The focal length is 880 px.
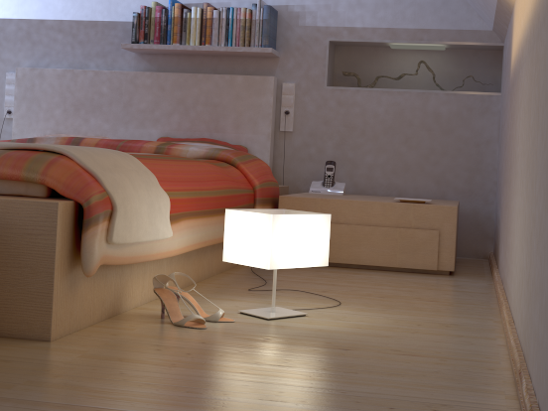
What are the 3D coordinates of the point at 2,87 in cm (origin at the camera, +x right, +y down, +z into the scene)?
(-172, -75, 562)

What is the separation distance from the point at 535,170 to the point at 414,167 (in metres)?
3.00

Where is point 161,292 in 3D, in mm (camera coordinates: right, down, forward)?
(-339, 261, 2691)

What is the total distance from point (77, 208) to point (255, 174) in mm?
1847

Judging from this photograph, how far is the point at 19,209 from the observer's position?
7.57ft

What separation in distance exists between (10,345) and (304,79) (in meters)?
3.27

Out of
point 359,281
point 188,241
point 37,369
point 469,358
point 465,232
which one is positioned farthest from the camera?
point 465,232

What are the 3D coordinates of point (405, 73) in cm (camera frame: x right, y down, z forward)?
(79, -79, 521)

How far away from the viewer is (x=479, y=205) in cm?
500

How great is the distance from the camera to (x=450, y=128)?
502 cm

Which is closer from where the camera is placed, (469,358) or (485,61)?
(469,358)

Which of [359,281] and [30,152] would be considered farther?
[359,281]

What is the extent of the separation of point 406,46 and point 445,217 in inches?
56.7

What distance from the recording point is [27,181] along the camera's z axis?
240 cm

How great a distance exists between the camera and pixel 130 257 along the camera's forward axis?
8.67ft

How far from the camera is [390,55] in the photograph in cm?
538

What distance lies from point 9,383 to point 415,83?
391 cm

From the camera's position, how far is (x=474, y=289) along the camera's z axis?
370 cm

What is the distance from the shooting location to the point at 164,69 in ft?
17.7

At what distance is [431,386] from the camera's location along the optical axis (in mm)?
2010

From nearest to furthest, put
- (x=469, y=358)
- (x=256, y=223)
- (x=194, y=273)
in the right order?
(x=469, y=358) < (x=256, y=223) < (x=194, y=273)

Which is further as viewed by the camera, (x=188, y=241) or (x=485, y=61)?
(x=485, y=61)

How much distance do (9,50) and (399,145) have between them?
254 cm
